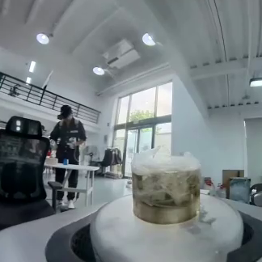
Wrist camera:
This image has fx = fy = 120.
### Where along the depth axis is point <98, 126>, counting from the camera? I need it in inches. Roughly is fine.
approximately 280 in

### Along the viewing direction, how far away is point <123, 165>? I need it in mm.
approximately 5508 mm

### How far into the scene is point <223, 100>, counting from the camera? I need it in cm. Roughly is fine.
approximately 266 cm

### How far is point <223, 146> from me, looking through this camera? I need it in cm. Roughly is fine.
approximately 277 cm

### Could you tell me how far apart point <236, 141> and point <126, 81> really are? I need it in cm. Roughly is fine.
approximately 532 cm

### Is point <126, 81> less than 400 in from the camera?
yep

